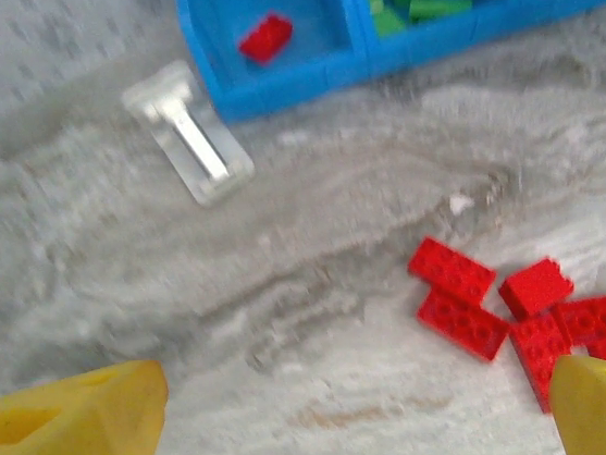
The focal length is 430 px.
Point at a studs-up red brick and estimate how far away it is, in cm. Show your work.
Location: (538, 286)
Edges: (506, 304), (562, 274)
Size in pixels = √((562 − 506)² + (304 − 274)²) = 64 px
True size ≈ 4.6 cm
Depth = focal length × true size / size in pixels = 430 × 4.6 / 64 = 30.9 cm
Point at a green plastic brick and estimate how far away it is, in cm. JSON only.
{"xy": [422, 8], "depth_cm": 44.2}
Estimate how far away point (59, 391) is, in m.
0.075
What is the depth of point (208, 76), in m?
0.384
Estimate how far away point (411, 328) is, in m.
0.342
